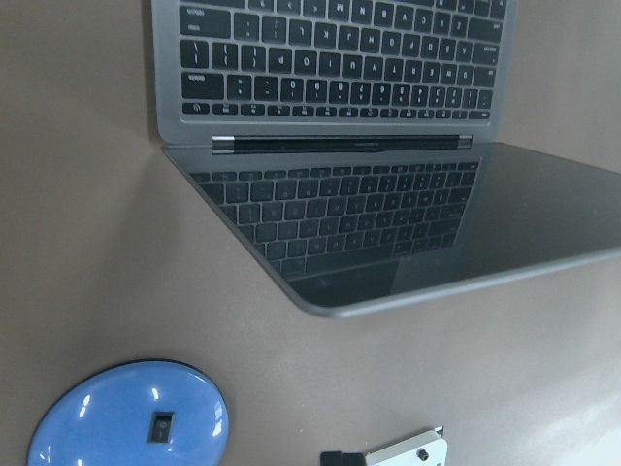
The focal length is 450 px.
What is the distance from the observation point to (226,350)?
0.357 m

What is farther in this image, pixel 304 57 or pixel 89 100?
pixel 304 57

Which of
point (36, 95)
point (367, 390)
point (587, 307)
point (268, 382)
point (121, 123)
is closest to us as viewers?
point (36, 95)

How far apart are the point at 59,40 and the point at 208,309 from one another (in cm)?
19.7

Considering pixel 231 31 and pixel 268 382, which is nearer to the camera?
pixel 231 31

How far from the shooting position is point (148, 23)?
267 millimetres

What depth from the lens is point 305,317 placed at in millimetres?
385

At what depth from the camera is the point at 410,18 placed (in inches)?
13.38

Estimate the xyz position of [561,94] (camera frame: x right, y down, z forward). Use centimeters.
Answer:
(25.5, -14.4, 45.8)

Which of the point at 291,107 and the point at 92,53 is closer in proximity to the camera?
the point at 92,53

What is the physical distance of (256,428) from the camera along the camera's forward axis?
394mm

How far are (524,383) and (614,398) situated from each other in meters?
0.272

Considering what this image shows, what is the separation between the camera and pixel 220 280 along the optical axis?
1.106 ft

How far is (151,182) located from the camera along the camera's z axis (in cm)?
29.4

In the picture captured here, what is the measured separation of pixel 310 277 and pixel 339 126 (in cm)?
22.5

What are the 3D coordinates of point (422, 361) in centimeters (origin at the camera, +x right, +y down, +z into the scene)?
(11.7, 13.2, 47.4)

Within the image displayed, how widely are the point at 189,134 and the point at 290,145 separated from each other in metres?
0.072

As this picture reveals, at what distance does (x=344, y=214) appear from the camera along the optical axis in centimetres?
19.4

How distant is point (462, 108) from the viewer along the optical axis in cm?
39.1

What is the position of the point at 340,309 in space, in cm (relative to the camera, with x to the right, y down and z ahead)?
(0.7, 1.9, 11.6)

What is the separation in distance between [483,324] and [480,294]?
0.134ft

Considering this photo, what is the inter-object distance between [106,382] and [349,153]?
23.3cm

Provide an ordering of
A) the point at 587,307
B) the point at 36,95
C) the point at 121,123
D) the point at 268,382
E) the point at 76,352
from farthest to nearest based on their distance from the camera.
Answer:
the point at 587,307, the point at 268,382, the point at 76,352, the point at 121,123, the point at 36,95
